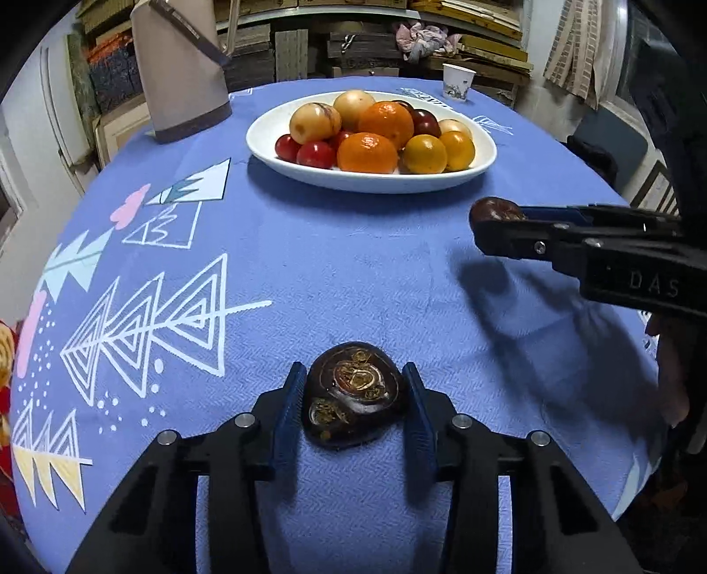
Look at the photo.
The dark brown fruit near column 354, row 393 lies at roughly 4.0 inches from the camera.
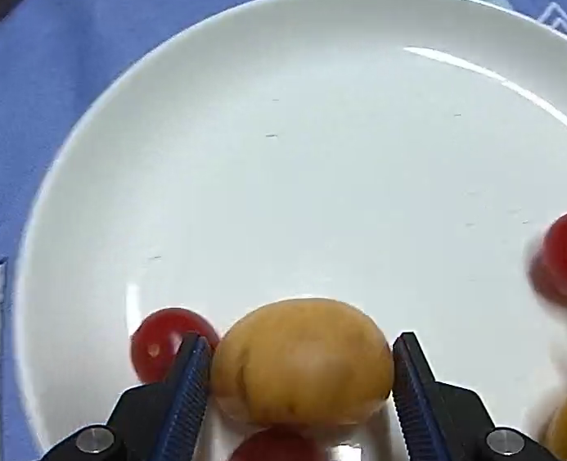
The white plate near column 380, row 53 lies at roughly 8.4 inches from the camera.
